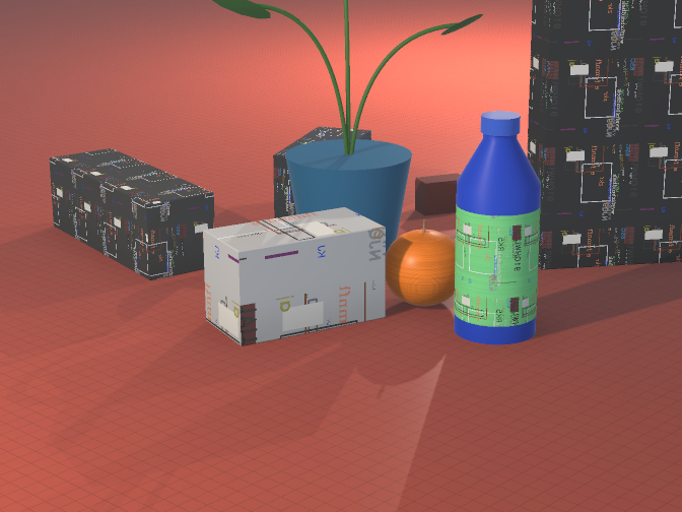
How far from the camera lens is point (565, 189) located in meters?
1.322

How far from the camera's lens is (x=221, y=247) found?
1.170 metres

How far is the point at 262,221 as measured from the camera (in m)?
1.217

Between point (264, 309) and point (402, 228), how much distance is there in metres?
0.330

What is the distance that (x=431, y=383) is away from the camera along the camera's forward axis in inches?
43.14

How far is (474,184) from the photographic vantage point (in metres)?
1.140

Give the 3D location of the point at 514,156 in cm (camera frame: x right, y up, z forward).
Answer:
(13.1, 7.5, 113.9)

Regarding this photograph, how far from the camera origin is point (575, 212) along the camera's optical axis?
1.331 meters

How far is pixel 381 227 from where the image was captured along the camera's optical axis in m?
1.202

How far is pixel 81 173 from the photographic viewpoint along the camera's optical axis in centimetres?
140.0

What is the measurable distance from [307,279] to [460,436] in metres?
0.226

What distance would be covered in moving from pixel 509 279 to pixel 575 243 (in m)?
0.205

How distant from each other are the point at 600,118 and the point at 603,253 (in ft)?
0.408

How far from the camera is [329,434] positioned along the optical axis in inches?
39.87

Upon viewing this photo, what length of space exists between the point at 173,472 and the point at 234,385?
0.146 meters

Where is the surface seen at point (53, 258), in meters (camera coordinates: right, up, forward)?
(-0.266, -0.002, 1.381)

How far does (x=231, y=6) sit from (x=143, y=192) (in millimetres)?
197

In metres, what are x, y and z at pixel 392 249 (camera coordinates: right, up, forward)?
(0.042, 0.005, 1.239)
